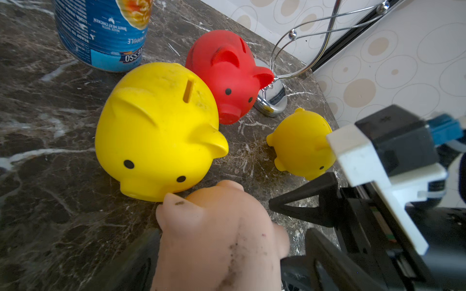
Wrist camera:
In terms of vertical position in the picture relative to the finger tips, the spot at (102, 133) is further up.
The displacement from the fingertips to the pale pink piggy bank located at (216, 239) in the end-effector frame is 10 mm to the left, 15 mm down and 9 mm forward.
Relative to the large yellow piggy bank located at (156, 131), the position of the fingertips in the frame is lower.
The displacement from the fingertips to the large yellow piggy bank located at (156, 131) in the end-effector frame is 51 mm to the left, 46 mm up and 41 mm forward.
